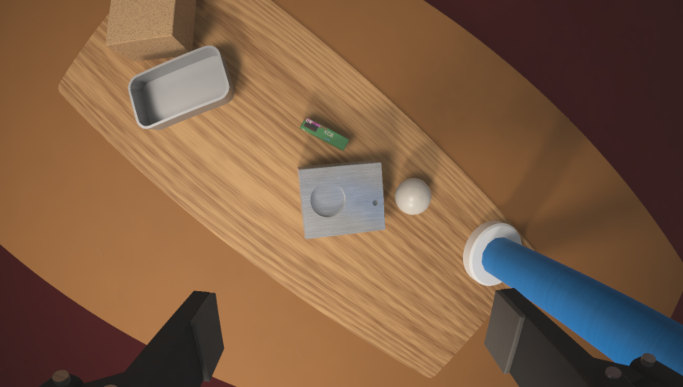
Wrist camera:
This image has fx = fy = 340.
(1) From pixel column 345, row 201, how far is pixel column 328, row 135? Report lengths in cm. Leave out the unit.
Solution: 7.4
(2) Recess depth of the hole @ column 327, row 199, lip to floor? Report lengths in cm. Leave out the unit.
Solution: 0.8
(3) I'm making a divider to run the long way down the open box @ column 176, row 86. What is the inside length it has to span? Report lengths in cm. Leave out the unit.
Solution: 10.5
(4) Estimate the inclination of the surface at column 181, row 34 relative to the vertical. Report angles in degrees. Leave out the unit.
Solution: 0
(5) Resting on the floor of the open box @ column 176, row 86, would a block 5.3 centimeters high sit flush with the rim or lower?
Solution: no
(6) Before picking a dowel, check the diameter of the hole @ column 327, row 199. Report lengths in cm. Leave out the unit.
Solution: 3.6
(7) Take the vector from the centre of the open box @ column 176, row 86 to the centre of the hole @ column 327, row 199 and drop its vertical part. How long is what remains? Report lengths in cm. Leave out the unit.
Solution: 20.1
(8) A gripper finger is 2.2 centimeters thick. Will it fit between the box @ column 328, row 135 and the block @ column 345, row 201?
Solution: no
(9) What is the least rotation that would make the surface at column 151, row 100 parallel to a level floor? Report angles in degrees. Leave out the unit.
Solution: 0
